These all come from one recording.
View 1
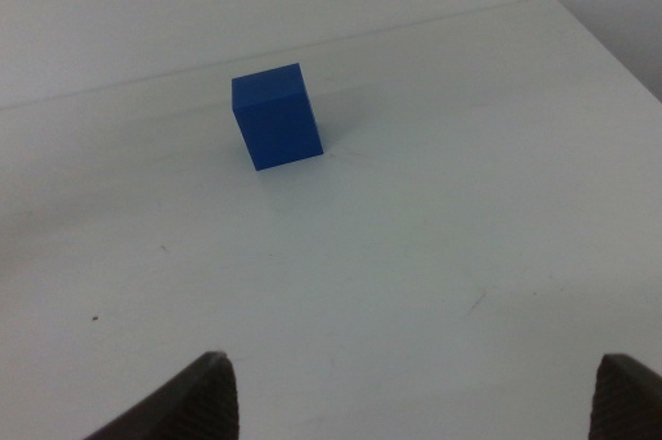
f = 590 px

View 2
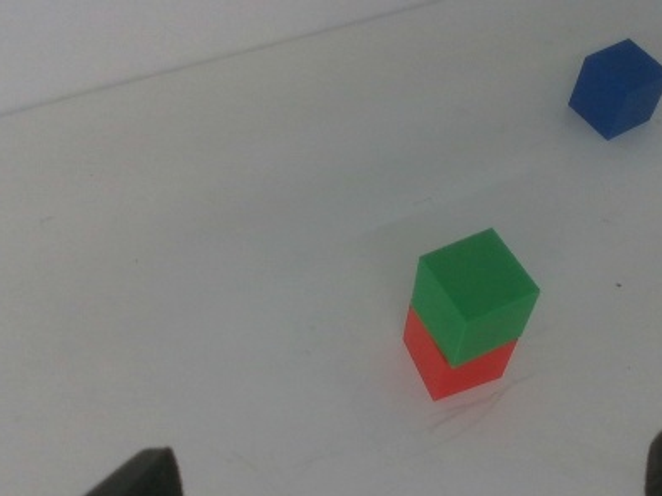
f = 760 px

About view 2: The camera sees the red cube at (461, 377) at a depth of 475 mm.
